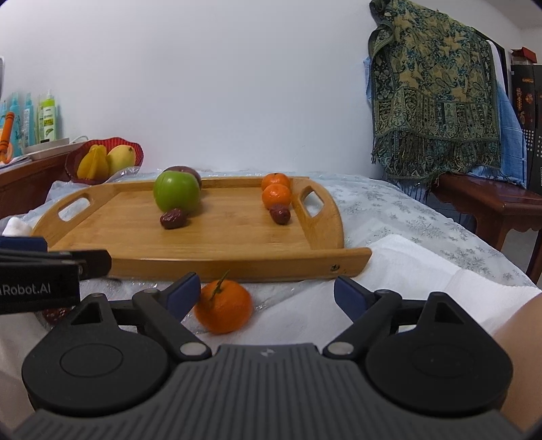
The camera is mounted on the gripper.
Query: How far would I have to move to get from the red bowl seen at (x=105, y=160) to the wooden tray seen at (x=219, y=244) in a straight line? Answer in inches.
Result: 16.4 inches
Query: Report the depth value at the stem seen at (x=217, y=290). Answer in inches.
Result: 6.1 inches
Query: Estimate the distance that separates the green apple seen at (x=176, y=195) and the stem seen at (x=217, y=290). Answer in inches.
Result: 6.3 inches
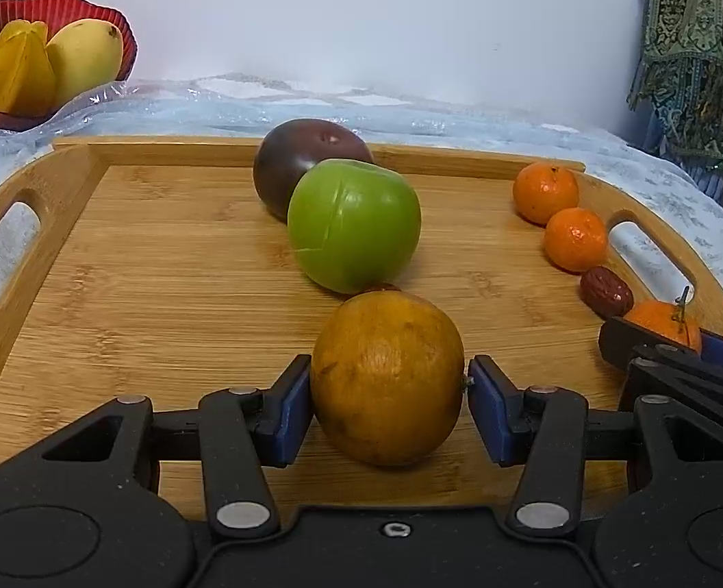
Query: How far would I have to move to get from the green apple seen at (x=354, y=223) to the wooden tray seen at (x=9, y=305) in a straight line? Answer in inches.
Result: 6.1 inches
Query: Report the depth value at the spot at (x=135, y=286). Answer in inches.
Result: 8.5 inches
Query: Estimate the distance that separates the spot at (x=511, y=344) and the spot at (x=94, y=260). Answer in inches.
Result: 7.9 inches
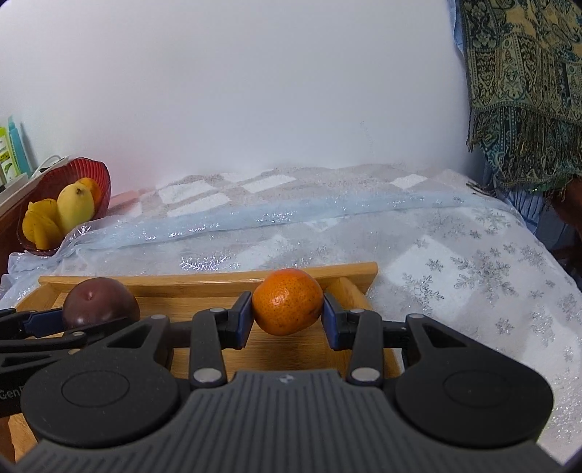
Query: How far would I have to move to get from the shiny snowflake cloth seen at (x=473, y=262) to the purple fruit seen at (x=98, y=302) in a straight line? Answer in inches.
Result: 12.6 inches
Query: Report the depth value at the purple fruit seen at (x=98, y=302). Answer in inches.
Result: 5.6 inches
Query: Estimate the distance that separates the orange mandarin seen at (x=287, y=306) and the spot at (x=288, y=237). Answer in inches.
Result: 6.7 inches
